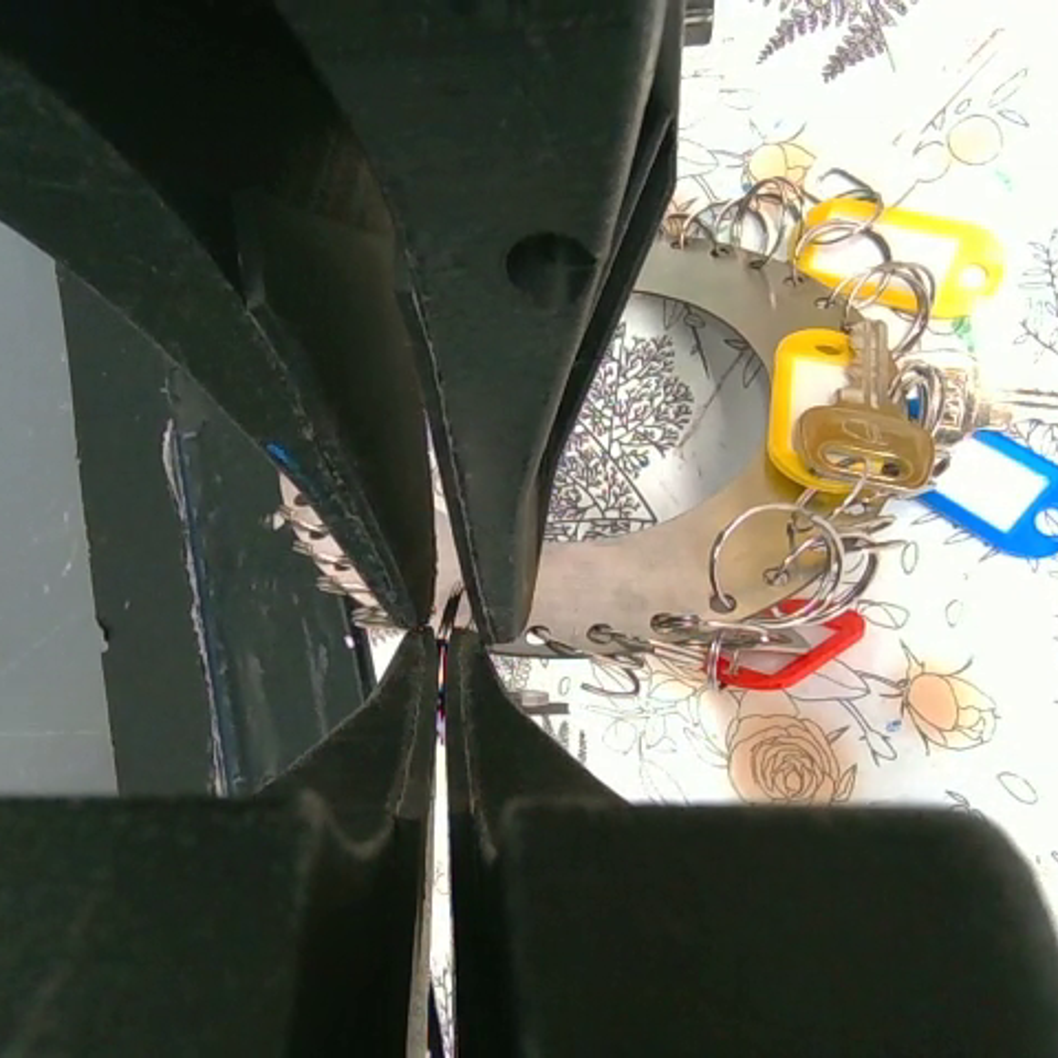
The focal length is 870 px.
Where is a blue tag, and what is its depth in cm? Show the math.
Position in the image: (1017, 501)
Endpoints: (986, 540), (1037, 455)
Apparent span = sqrt((1037 - 986)^2 + (540 - 455)^2) = 99 px
True span: about 2.2 cm
Depth = focal length * true span / apparent span = 870 * 2.2 / 99 = 19.3 cm
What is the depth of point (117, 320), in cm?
35.2
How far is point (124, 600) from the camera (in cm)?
33.5
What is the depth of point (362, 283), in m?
0.11
